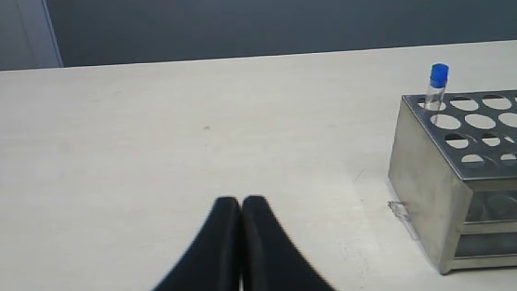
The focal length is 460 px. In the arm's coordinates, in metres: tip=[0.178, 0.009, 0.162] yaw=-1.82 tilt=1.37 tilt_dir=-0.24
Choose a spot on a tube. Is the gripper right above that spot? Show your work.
Tube: pixel (437, 78)
Going straight down, the gripper lands: below the picture
Offset right in the picture ≈ 0.160 m
Offset up in the picture ≈ 0.245 m
Picture right, in the arm's axes = (cos(yaw), sin(yaw)) = (cos(-1.82), sin(-1.82)) = (-0.247, -0.969)
Picture up, in the arm's axes = (-sin(yaw), cos(yaw)) = (0.969, -0.247)
Move = offset right × picture right + offset up × picture up = 0.160 × (-0.247, -0.969) + 0.245 × (0.969, -0.247) = (0.198, -0.216) m
Target = tip + move = (0.178, 0.009) + (0.198, -0.216) = (0.376, -0.207) m
Distance to move = √(0.198² + (-0.216)²) = 0.293 m
Lined up (within 0.02 m)? 0.293 ≥ 0.02, so no
